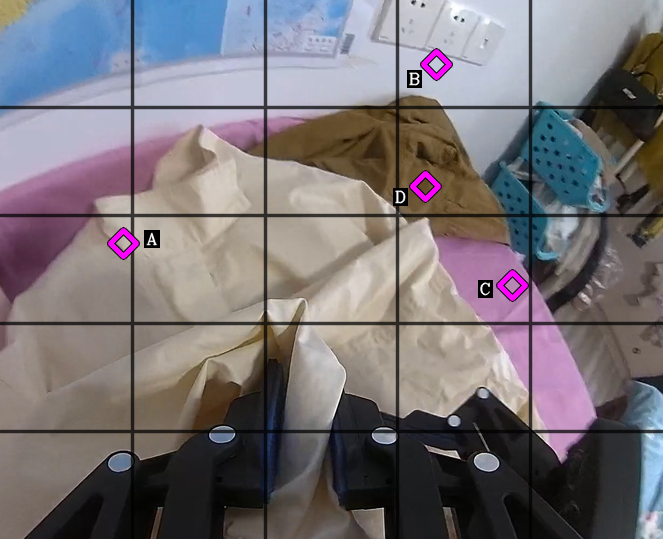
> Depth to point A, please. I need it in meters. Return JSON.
{"answer_m": 0.275}
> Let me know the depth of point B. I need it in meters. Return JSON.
{"answer_m": 0.457}
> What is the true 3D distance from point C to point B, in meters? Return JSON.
{"answer_m": 0.370}
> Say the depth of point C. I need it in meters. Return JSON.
{"answer_m": 0.455}
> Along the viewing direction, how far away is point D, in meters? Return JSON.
{"answer_m": 0.425}
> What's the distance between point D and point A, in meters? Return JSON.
{"answer_m": 0.366}
